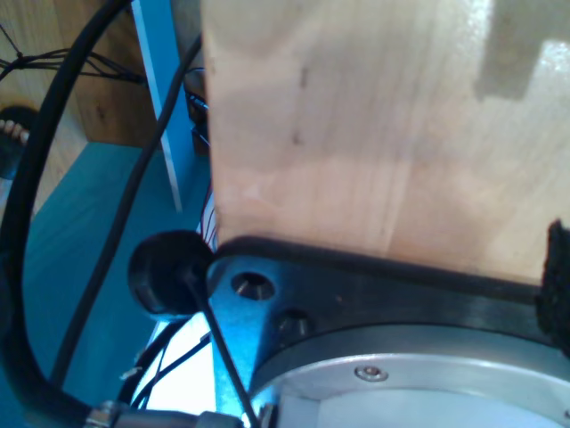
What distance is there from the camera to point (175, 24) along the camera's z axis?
1.00 meters

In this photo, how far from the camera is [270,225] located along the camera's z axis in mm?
130

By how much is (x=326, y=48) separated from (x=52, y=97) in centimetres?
21.9

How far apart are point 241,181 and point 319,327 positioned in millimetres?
48

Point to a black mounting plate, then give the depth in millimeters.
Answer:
(374,285), 130 millimeters

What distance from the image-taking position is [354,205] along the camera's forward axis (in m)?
0.12

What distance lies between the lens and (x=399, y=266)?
13.0cm

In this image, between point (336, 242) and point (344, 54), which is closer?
point (344, 54)

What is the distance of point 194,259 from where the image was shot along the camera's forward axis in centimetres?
14.8

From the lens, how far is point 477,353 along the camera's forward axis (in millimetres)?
128

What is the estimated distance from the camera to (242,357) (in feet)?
0.54

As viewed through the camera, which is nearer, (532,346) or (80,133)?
(532,346)

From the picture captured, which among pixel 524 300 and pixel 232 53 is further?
pixel 524 300

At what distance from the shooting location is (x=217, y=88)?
0.11 m

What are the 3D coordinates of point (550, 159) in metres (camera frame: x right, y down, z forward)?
(0.051, -0.011, 0.104)

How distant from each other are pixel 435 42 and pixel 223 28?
1.45 inches

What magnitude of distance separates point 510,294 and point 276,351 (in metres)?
0.06

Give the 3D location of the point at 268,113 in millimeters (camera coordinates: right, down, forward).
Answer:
(-3, -21, 108)
